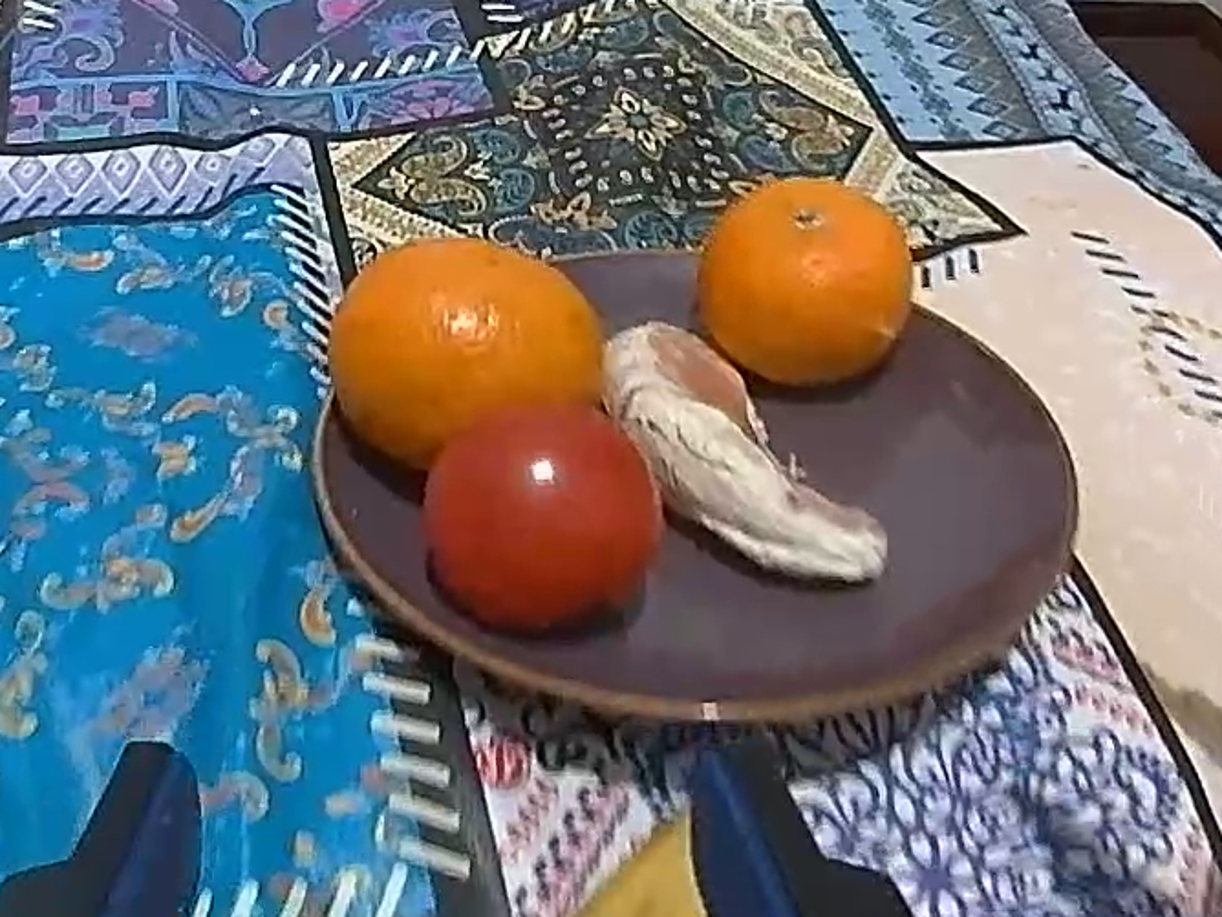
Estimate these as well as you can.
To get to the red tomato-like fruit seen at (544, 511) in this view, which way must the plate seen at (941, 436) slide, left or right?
Left
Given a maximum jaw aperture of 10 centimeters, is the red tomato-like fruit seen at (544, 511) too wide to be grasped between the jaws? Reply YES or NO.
NO
